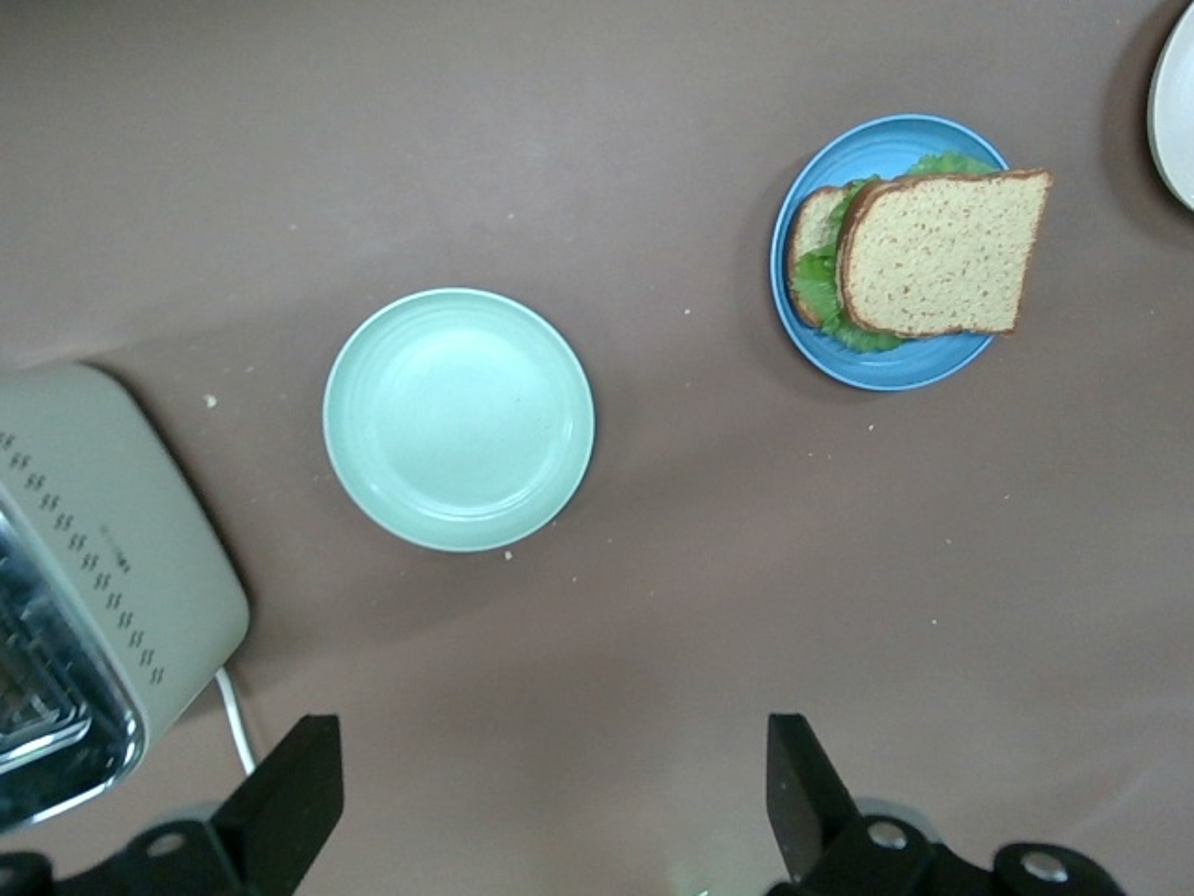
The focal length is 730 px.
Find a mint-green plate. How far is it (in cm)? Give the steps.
Position in the image: (458, 402)
Edges: (323, 419), (594, 419)
Span in pixels = 594 − 323 = 271 px
Physical span ≈ 19.9 cm
Distance from the camera = focal length × physical span ÷ span in pixels = 730 × 19.9 ÷ 271 = 53.6 cm
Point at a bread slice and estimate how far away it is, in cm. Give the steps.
Position in the image: (935, 251)
Edges: (942, 177), (949, 331)
Span in pixels = √((949 − 942)² + (331 − 177)²) = 154 px
Physical span ≈ 10.6 cm
Distance from the camera = focal length × physical span ÷ span in pixels = 730 × 10.6 ÷ 154 = 50.2 cm
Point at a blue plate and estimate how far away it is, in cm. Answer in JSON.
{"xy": [885, 148], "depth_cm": 52.9}
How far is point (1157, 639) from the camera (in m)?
0.661
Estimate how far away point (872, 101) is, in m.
0.529
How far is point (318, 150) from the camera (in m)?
0.504
